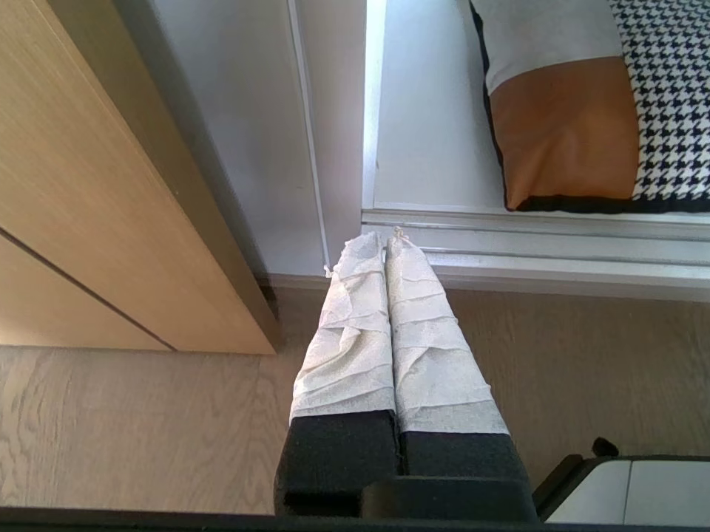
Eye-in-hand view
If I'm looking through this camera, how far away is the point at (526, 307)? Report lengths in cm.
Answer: Roughly 77.0 cm.
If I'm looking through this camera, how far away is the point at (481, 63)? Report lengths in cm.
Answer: Roughly 87.4 cm.
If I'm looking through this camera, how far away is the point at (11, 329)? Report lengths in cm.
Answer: Roughly 61.8 cm.
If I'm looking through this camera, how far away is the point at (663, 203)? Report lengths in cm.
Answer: Roughly 68.3 cm.
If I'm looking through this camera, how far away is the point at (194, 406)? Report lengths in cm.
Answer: Roughly 68.9 cm.
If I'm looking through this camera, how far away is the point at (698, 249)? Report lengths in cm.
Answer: Roughly 73.7 cm.
